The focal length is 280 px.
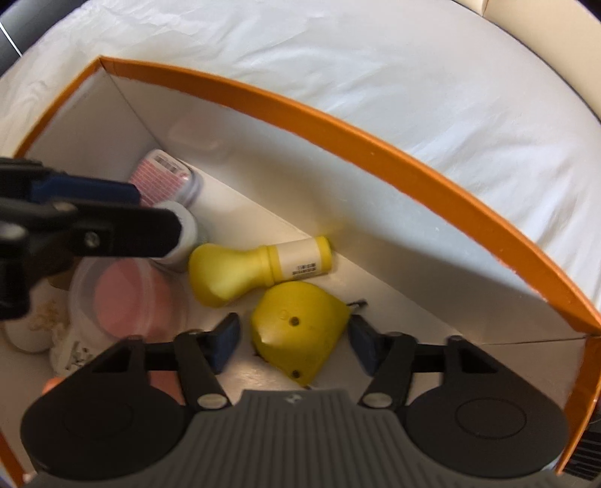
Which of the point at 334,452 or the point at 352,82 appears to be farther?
the point at 352,82

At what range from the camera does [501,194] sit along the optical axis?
182mm

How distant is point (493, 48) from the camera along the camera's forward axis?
0.820 feet

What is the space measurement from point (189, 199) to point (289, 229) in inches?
2.86

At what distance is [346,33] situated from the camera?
0.252m

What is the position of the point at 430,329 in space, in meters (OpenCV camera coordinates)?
(0.080, 0.046, 0.153)

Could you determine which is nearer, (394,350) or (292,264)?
(394,350)

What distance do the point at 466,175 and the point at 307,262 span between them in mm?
148

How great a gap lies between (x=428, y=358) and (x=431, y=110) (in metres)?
0.221

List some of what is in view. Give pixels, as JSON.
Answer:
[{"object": "orange box", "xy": [443, 191]}, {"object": "yellow bottle", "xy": [258, 268]}, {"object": "yellow case", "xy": [300, 333]}]

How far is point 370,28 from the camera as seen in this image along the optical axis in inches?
10.06

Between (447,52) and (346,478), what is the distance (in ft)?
1.269

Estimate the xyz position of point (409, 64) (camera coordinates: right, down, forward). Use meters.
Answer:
(0.117, -0.198, 0.231)

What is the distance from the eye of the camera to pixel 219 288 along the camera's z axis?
0.145 metres

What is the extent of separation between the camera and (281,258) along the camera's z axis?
6.07 inches

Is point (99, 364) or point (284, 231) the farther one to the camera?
point (284, 231)

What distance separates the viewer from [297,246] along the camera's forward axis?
0.154 meters

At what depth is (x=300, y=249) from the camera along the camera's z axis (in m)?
0.153
